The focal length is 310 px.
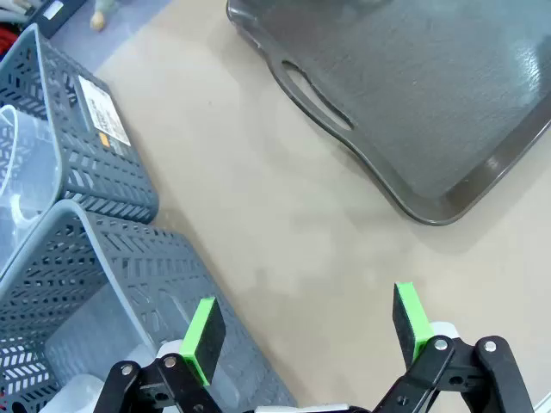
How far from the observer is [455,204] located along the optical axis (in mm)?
201

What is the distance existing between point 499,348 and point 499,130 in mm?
212

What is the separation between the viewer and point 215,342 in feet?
0.409

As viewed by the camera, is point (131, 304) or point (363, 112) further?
point (363, 112)

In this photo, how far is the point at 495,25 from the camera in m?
0.216

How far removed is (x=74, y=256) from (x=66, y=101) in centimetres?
12.2

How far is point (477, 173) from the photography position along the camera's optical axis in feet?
0.688

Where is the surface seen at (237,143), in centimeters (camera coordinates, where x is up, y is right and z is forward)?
(6.0, -3.6, 26.9)

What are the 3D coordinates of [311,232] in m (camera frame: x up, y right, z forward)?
(-0.017, 0.026, 0.248)

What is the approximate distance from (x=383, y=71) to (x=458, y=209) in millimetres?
132

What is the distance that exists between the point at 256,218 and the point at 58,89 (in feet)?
0.651

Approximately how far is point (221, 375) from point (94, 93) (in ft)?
0.927

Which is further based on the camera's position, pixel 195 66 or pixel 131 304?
pixel 195 66

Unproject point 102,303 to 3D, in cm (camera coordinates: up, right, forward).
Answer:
(-9.5, -18.1, 27.9)

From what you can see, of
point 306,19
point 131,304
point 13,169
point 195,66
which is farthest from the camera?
point 195,66

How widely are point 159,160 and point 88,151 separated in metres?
0.093

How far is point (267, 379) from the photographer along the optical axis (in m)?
0.217

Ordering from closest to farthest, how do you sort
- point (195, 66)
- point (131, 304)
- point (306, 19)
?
point (131, 304) < point (306, 19) < point (195, 66)

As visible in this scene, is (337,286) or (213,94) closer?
(337,286)

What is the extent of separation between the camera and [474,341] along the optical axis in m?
0.208

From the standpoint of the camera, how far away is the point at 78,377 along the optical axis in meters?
0.268

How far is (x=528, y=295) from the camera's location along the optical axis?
7.84 inches

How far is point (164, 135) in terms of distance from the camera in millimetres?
288
